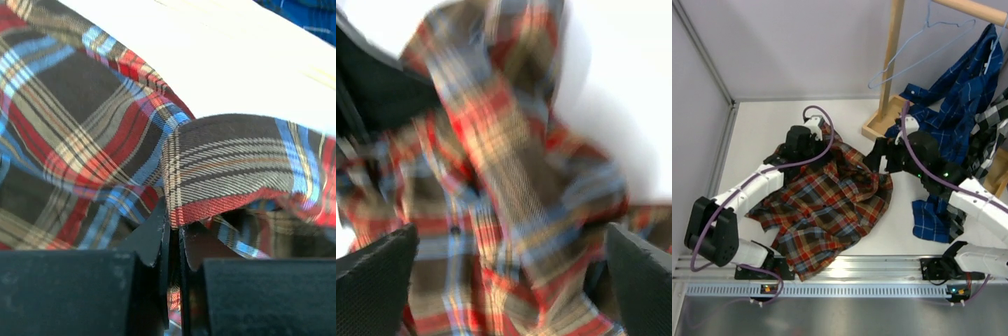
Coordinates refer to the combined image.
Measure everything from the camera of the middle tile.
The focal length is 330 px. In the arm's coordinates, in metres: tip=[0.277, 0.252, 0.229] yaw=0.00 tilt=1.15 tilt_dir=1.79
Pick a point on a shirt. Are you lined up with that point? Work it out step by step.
Shirt: at (510, 232)
Spot straight below the gripper: (579, 242)
Gap right in the picture ≈ -0.037 m
Gap up in the picture ≈ 0.006 m
Picture right, in the arm's axes = (cos(yaw), sin(yaw)) = (cos(0.00), sin(0.00)) = (1.000, 0.000)
Picture up, in the arm's axes = (-sin(yaw), cos(yaw)) = (0.000, 1.000)
Move = gap right × picture right + gap up × picture up = -0.037 × (1.000, 0.000) + 0.006 × (0.000, 1.000) = (-0.037, 0.006) m
Goal = tip + move = (0.277, 0.252) + (-0.037, 0.006) = (0.240, 0.258) m
Distance to move = √((-0.037)² + 0.006²) = 0.037 m
Lined up (within 0.02 m)? 0.037 ≥ 0.02, so no
